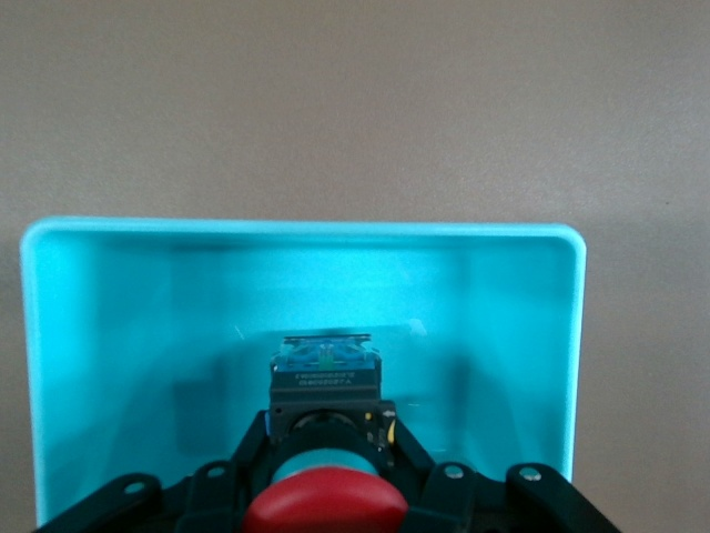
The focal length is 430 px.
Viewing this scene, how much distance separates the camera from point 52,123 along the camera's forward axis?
0.550ft

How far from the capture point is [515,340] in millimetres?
145

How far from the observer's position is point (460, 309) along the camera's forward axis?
18.2 centimetres

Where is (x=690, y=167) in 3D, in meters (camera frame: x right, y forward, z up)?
(0.144, 0.185, 0.045)

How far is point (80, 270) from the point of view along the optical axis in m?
0.119

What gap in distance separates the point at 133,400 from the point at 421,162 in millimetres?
141

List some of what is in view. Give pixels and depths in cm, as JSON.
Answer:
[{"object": "cyan box", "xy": [300, 230], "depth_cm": 11.6}, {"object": "red button", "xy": [328, 505], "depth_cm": 8.6}]

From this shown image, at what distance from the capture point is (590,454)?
195 mm

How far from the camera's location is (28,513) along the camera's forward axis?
18.2 cm

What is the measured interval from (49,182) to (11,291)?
0.047 metres

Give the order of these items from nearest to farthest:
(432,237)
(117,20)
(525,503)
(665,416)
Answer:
(525,503) → (432,237) → (117,20) → (665,416)

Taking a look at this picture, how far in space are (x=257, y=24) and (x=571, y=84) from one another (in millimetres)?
131

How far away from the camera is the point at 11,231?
170 mm

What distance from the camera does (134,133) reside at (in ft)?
0.557

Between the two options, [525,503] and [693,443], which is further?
[693,443]

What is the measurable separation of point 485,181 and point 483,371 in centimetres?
7.8

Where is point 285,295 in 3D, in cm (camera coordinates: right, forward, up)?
(-3.0, 17.9, -1.0)

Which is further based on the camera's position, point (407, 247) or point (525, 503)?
point (407, 247)
